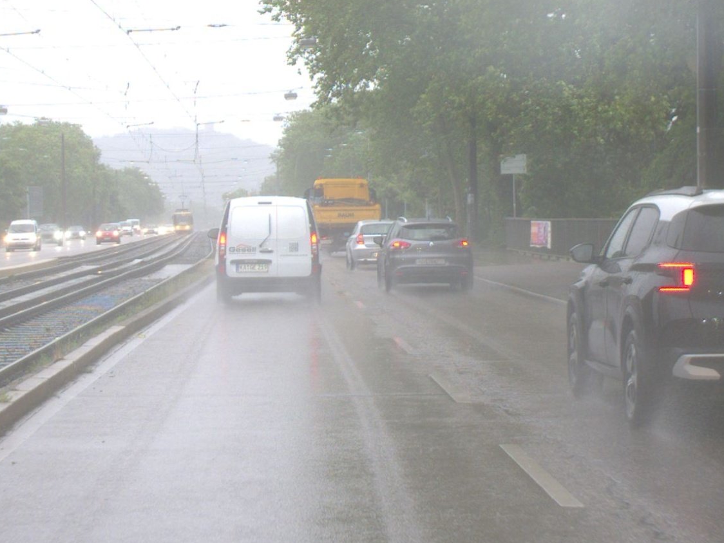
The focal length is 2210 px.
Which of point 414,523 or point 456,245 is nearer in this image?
point 414,523

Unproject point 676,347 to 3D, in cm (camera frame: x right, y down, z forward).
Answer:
(197, 47, 1386)

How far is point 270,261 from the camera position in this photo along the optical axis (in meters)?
35.4

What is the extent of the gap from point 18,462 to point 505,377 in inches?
294

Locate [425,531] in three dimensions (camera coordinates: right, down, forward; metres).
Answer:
(0.31, 1.25, 10.71)

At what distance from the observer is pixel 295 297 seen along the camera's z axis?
117ft

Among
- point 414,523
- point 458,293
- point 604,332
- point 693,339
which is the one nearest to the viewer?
point 414,523

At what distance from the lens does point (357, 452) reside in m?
13.8

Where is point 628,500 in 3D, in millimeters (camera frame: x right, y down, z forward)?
(1416, 1211, 11790)

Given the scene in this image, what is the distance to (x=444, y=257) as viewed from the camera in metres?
42.1

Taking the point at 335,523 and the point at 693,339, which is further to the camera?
the point at 693,339

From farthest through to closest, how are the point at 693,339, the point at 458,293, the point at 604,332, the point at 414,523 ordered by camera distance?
1. the point at 458,293
2. the point at 604,332
3. the point at 693,339
4. the point at 414,523

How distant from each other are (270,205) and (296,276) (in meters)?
1.22

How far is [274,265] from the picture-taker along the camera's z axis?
35410mm

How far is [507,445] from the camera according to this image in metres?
14.4

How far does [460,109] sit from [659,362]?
6649 cm

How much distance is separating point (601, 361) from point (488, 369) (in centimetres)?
719

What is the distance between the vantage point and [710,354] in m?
13.8

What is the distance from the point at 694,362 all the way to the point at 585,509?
2675mm

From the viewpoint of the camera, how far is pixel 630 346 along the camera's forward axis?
14.0 metres

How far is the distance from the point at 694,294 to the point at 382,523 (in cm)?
372

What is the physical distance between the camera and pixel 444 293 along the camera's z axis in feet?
138

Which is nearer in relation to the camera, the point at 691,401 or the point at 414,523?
the point at 414,523
